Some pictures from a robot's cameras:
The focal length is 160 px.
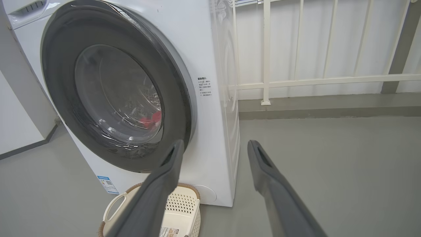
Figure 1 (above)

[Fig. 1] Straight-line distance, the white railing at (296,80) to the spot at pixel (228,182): 1053mm.
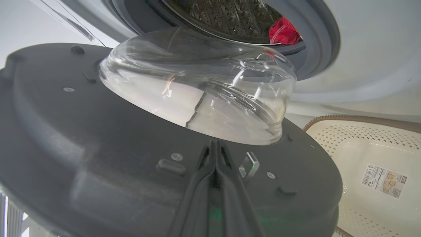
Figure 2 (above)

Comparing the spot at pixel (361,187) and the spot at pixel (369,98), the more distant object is the spot at pixel (361,187).
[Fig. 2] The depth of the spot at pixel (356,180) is 401mm.
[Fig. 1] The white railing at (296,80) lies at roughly 1214mm from the camera.
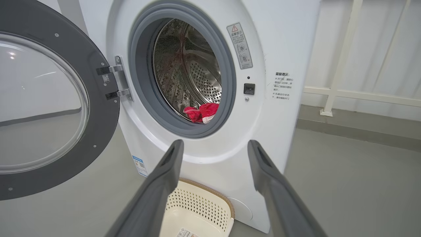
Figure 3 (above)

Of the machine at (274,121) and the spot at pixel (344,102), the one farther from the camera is the spot at pixel (344,102).
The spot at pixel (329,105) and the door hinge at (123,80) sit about 1201mm from each other.
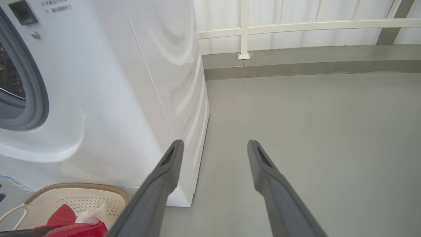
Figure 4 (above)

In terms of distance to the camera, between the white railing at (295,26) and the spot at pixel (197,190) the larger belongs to the white railing at (295,26).
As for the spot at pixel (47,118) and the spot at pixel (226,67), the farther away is the spot at pixel (226,67).
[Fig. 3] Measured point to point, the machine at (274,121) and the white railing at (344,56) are 962mm apart.
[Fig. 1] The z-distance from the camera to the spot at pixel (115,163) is 581mm.
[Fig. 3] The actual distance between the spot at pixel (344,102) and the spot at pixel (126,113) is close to 1370mm.
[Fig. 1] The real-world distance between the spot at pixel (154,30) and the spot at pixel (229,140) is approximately 372mm.
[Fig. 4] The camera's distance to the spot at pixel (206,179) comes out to 520mm.
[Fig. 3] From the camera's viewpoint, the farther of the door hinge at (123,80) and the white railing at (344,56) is the white railing.
